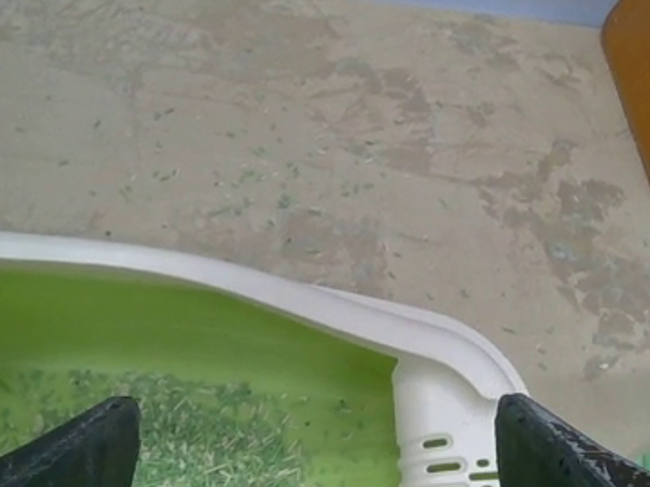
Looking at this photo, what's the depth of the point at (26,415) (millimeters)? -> 391
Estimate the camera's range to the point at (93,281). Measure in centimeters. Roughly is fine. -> 33
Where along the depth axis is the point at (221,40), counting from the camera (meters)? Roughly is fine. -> 0.56
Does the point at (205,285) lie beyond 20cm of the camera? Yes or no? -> yes
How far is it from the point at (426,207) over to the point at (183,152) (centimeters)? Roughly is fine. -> 18
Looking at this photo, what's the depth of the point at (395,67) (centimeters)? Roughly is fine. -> 58
